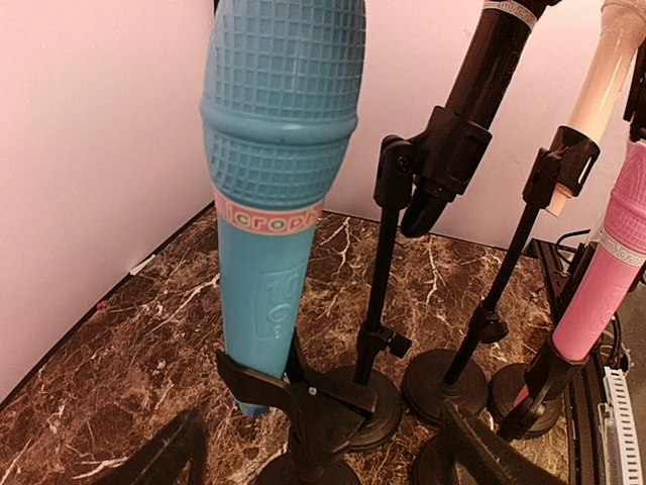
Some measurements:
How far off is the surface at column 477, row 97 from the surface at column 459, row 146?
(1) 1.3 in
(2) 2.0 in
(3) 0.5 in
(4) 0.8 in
1

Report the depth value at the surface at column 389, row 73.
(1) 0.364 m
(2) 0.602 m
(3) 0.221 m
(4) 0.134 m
2

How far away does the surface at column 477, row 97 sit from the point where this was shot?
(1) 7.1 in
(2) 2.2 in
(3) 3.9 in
1

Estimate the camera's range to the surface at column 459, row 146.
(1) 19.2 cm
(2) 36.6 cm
1

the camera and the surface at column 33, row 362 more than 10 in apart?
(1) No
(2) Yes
2

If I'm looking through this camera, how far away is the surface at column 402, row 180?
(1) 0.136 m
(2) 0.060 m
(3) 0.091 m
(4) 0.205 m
4

